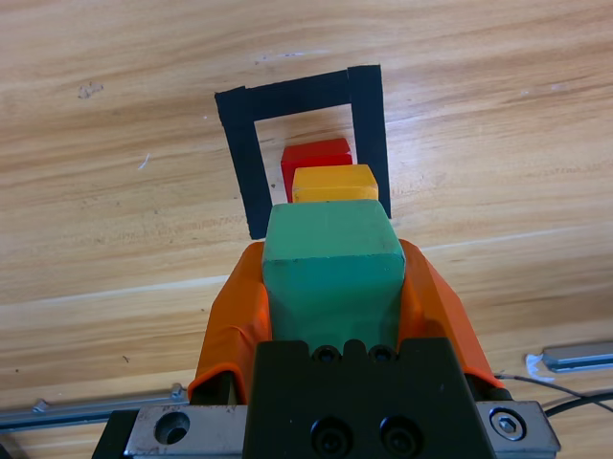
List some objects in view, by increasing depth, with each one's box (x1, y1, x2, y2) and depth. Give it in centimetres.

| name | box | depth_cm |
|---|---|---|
| yellow block | [292, 164, 378, 203] | 17.4 |
| red block | [281, 139, 352, 203] | 22.5 |
| black tape square | [216, 65, 391, 239] | 23.6 |
| metal rail | [543, 341, 613, 373] | 30.8 |
| metal rail | [0, 383, 189, 433] | 34.8 |

